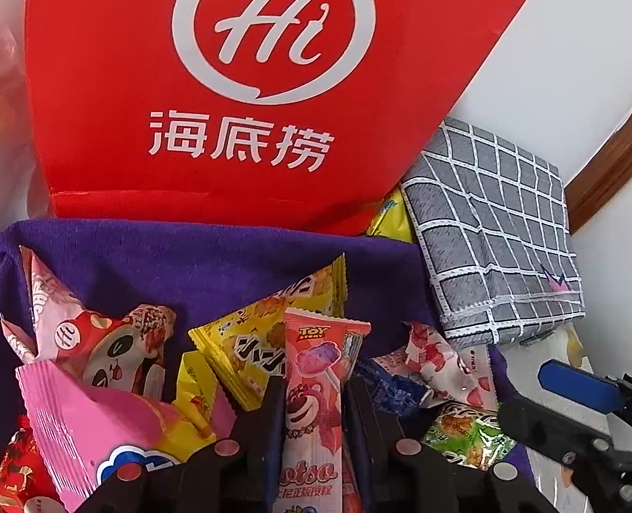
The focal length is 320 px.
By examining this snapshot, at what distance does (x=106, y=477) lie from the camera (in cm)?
6.6

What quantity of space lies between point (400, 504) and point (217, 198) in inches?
6.84

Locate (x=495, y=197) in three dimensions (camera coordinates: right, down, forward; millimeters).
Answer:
(194, -70, 309)

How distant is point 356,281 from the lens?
9.02 inches

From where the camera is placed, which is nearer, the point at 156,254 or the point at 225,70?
the point at 225,70

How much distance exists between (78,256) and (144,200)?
52 mm

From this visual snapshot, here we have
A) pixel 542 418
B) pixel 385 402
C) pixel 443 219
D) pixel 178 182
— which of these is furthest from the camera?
pixel 443 219

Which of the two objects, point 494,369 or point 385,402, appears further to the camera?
point 494,369

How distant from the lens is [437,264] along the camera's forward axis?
218 millimetres

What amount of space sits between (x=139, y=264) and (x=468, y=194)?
278 millimetres

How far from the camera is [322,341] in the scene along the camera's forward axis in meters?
0.11

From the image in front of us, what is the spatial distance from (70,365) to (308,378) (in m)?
0.09

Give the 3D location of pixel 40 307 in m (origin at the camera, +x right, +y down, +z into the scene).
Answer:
(-0.110, 0.015, 0.093)

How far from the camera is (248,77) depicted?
0.13 meters

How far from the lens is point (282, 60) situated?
123mm

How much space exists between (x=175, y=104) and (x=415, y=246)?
0.618 feet

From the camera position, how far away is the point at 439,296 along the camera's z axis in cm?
21.2

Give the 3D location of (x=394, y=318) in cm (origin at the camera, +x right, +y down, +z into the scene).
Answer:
(5.8, 4.4, 22.7)

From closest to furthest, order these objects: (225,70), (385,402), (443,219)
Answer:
(225,70) < (385,402) < (443,219)

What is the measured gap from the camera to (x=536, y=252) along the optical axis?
318 millimetres

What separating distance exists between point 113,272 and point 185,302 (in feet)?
0.16

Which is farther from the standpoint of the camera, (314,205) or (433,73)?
(314,205)

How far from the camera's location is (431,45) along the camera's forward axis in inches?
4.97
